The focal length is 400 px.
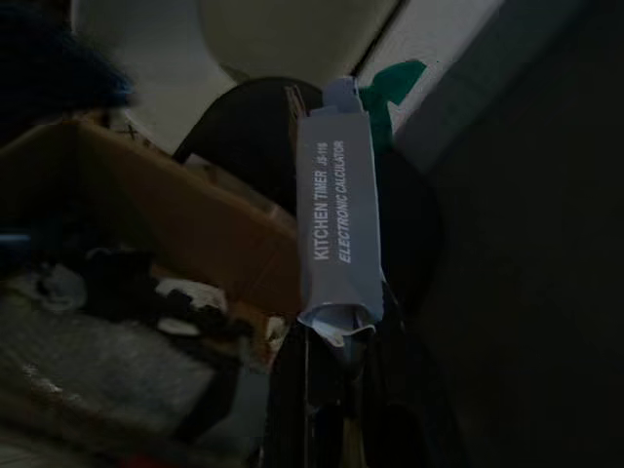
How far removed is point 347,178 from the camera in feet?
0.318

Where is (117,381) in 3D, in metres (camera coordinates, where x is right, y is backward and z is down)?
(-0.205, -0.412, 0.163)

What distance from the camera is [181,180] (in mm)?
503

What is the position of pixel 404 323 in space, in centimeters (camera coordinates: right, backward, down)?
(1.8, -8.0, 2.0)

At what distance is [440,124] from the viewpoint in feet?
1.952

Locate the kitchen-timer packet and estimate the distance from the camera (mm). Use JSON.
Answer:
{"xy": [337, 220], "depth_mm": 88}

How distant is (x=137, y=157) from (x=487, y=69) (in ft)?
1.561

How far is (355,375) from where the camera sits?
74 mm

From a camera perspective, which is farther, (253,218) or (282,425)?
(253,218)

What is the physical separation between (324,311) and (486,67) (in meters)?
0.569

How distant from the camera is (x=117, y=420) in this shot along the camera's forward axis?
0.382 metres

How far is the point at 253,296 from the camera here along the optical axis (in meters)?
0.604

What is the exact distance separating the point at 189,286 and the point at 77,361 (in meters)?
0.175

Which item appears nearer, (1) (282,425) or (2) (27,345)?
(1) (282,425)

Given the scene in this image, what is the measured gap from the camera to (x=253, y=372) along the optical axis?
0.484 metres

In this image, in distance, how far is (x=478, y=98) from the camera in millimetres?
576

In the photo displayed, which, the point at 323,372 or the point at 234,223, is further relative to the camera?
the point at 234,223

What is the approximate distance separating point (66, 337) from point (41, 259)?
0.099m
